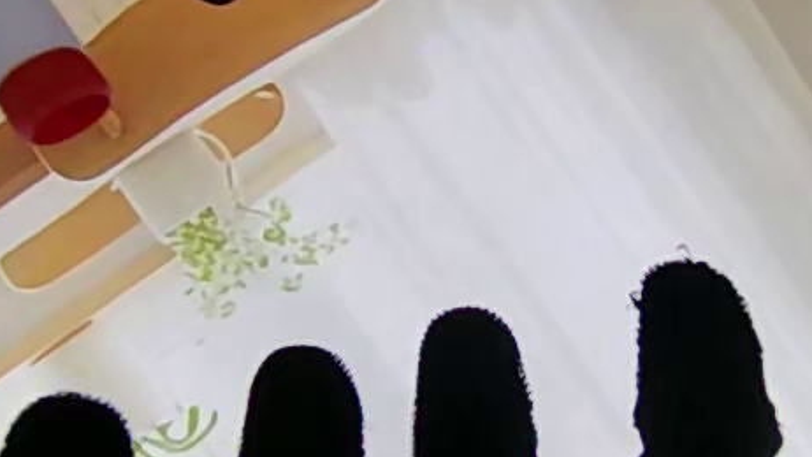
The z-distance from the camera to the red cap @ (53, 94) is 13 cm.
